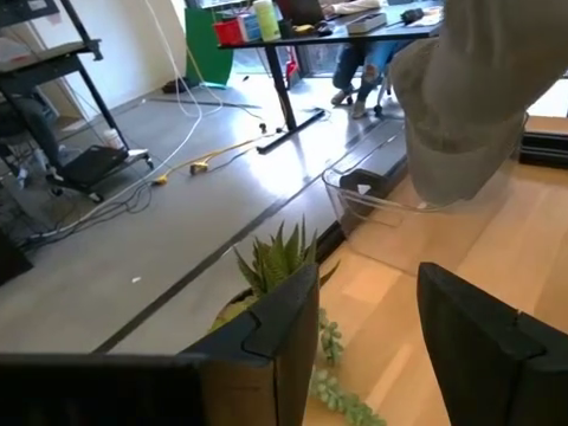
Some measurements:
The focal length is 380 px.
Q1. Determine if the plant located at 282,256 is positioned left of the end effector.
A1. yes

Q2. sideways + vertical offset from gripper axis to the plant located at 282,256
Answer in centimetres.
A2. Left by 5.2 cm; down by 9.4 cm.

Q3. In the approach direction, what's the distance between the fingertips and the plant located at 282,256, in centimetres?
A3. Roughly 21.1 cm.

